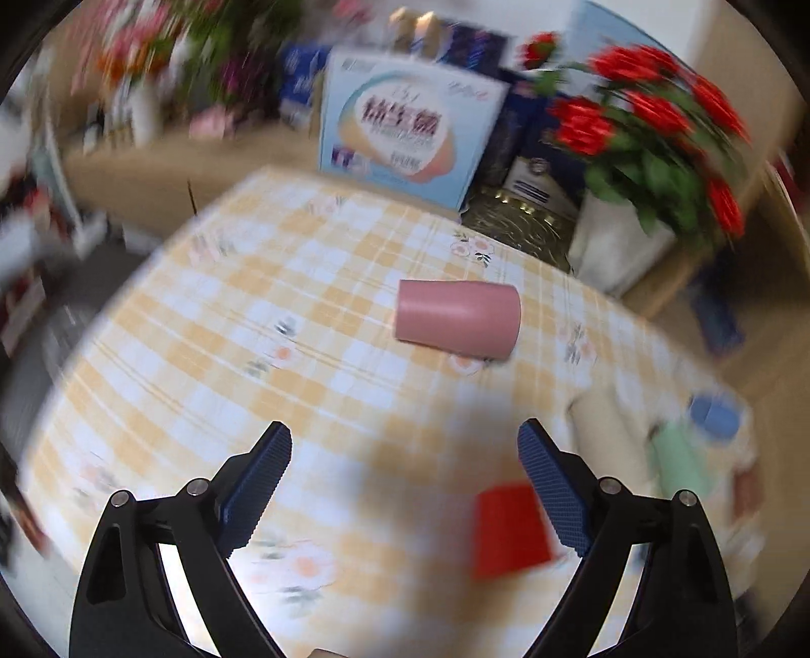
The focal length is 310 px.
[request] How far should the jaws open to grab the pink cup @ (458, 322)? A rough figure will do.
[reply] About 7 centimeters.
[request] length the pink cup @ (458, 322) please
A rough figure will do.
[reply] About 11 centimeters.
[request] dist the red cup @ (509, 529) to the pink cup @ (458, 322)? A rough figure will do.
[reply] About 17 centimeters.
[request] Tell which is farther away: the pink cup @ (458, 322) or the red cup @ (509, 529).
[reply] The pink cup.
